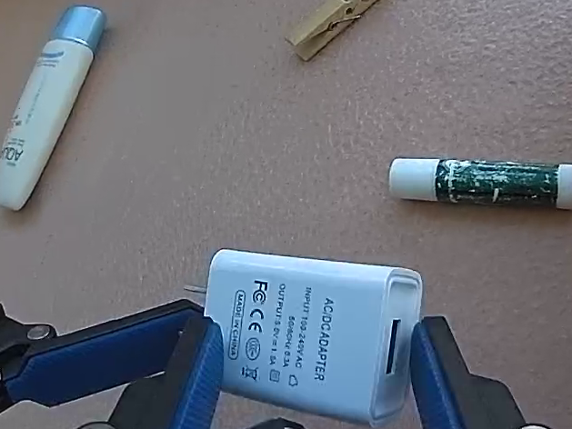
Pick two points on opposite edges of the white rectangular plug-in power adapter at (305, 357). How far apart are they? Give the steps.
True size: about 3.3 cm
Opposite edges: (299, 411), (318, 259)
Apparent size = sqrt((318 - 299)^2 + (411 - 259)^2) = 153 px
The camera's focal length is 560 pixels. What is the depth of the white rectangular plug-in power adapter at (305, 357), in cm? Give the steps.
Distance from the camera = focal length * true size / apparent size = 560 * 3.3 / 153 = 12.1 cm
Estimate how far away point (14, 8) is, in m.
0.470
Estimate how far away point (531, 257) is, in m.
0.188
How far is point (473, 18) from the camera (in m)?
0.239
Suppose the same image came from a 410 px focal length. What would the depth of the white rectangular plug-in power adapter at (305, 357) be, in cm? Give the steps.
Distance from the camera = focal length * true size / apparent size = 410 * 3.3 / 153 = 8.8 cm
